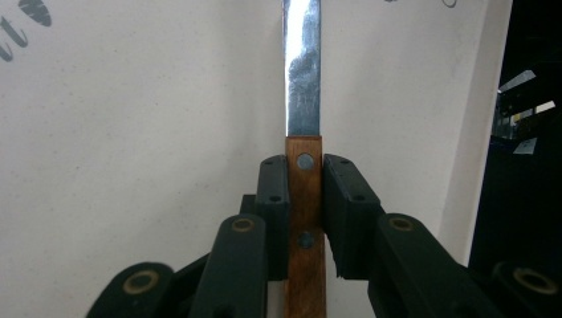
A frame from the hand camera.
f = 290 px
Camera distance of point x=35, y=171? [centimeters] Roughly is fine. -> Roughly 10 cm from the viewpoint.
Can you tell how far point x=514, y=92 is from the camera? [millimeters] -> It's 1293 mm away.
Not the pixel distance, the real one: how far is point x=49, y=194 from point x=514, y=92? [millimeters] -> Roughly 1680 mm.
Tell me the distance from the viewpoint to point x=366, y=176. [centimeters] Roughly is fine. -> Approximately 15 cm.
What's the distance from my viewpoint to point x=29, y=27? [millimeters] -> Roughly 115 mm from the viewpoint.
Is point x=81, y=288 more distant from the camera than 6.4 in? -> No
